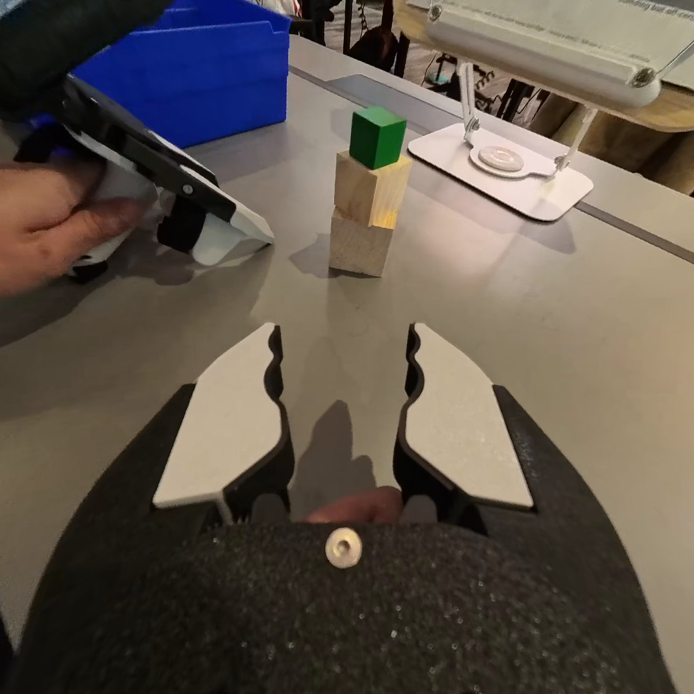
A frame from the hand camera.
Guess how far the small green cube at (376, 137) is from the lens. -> Around 17.9 centimetres.
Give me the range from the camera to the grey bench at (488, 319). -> Around 25.1 centimetres.
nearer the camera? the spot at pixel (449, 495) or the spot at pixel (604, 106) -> The spot at pixel (449, 495).
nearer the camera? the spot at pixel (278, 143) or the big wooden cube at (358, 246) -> The big wooden cube at (358, 246).
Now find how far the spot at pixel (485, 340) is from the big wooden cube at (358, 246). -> Around 13.0 centimetres.
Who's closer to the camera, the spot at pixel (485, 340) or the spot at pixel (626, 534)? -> The spot at pixel (626, 534).
